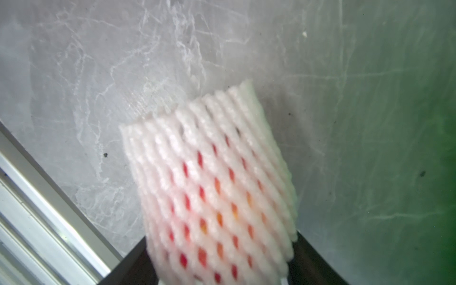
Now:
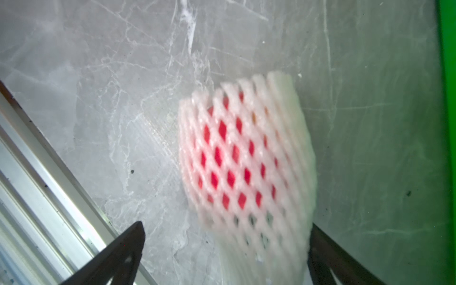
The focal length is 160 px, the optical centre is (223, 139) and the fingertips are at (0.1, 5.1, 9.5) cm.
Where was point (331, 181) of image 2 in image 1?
[336, 162]
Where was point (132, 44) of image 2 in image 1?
out of view
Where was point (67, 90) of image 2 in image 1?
[17, 56]
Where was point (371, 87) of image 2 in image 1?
[389, 48]
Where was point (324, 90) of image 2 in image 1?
[332, 53]
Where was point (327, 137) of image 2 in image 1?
[334, 111]
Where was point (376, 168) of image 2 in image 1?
[388, 146]
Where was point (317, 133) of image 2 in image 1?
[323, 105]
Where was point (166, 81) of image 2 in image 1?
[140, 43]
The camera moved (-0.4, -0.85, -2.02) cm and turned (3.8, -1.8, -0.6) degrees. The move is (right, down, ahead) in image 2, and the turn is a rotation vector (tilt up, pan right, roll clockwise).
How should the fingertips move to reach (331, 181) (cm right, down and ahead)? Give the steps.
In image 1: (336, 162)
Lens distortion: small
Without the rotation = (336, 162) rotated by (-3.8, 1.8, 0.6) degrees = (345, 175)
Disparity in x = 345 − 331 = 14 px
Pixels from centre = 345 − 223 = 122 px
Depth = (focal length × move right − pixels from centre × move ahead) ÷ disparity = (160 × (-0.4) − 122 × (-2.02)) ÷ 14 = (-64 − (-246.44)) ÷ 14 = 182.44 ÷ 14 = 13.0 cm
Right of the camera ≈ 8.8 cm
Down from the camera ≈ 3.2 cm
From the fingertips = (right, down, depth) − fingertips = (8.8, 3.2, 13.0) − (0.1, 5.1, 9.5) = (8.7, -1.9, 3.5) cm
Would the fingertips close on that exact spot? no
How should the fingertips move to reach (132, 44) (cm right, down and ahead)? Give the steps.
In image 1: out of view, so can't triangulate
Depth by eye ≈ 13.2 cm
Right of the camera ≈ -7.5 cm
Down from the camera ≈ -7.3 cm
From the fingertips = (right, down, depth) − fingertips = (-7.5, -7.3, 13.2) − (0.1, 5.1, 9.5) = (-7.6, -12.4, 3.7) cm
Would the fingertips close on that exact spot? no
